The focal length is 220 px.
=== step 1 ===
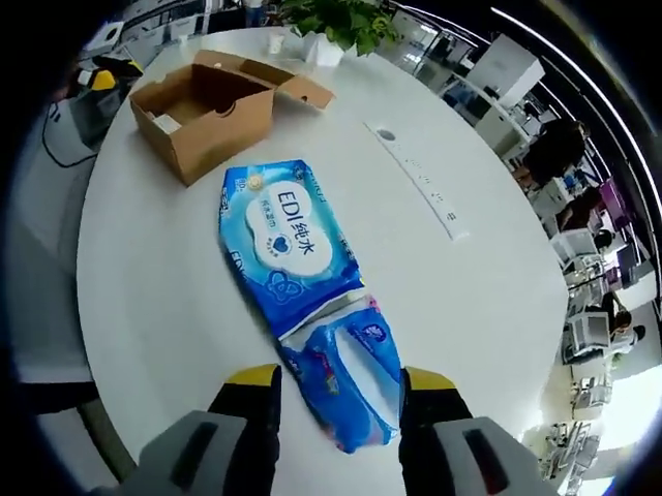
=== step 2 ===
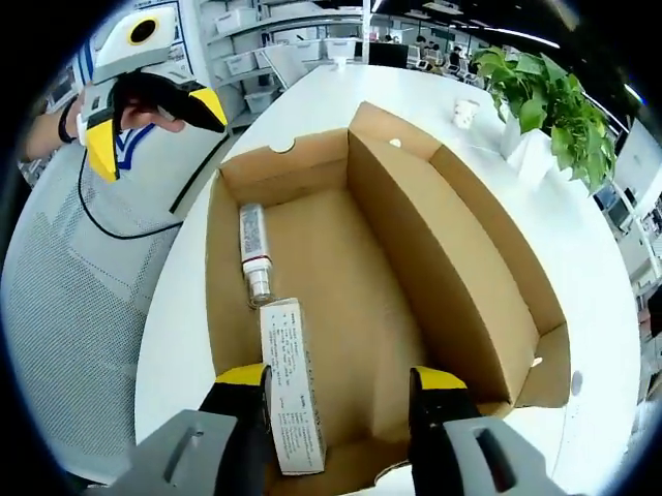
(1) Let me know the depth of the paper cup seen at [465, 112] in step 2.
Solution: About 38.0cm.
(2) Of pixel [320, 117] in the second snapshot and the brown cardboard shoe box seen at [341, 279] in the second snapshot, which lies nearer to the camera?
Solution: The brown cardboard shoe box seen at [341, 279] in the second snapshot.
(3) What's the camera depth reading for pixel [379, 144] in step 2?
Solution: About 21.9cm.
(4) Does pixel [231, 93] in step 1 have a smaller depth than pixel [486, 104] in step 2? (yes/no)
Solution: Yes.
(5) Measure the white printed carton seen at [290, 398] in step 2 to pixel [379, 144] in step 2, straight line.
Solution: About 25.2cm.
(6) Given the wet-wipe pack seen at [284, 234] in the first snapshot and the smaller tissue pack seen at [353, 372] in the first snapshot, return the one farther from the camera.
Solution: The wet-wipe pack.
